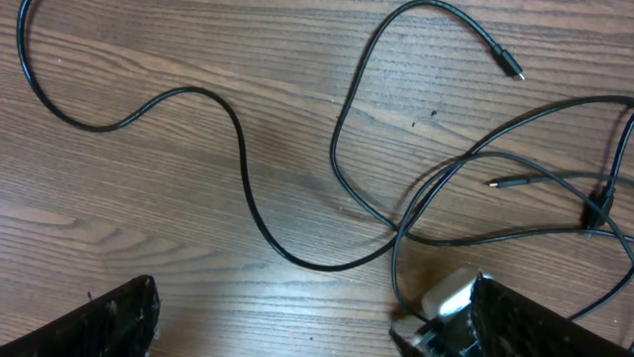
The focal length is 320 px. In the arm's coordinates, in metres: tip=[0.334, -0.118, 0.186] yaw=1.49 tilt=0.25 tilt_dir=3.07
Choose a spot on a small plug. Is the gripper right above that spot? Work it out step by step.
Small plug: at (505, 59)
Spot straight below the gripper: (318, 173)
Gap right in the image ~ 0.149 m
Gap up in the image ~ 0.095 m
Image right, in the arm's axes = (cos(yaw), sin(yaw)) = (cos(1.49), sin(1.49)) = (0.081, 0.997)
Image up, in the arm's axes = (-sin(yaw), cos(yaw)) = (-0.997, 0.081)
Move = gap right * image right + gap up * image up = 0.149 * (0.081, 0.997) + 0.095 * (-0.997, 0.081) = (-0.083, 0.156) m
Goal = tip + move = (0.334, -0.118) + (-0.083, 0.156) = (0.251, 0.038) m
Length of the move = sqrt((-0.083)**2 + 0.156**2) = 0.177 m
Lined up (within 0.02 m)? 0.177 >= 0.02, so no
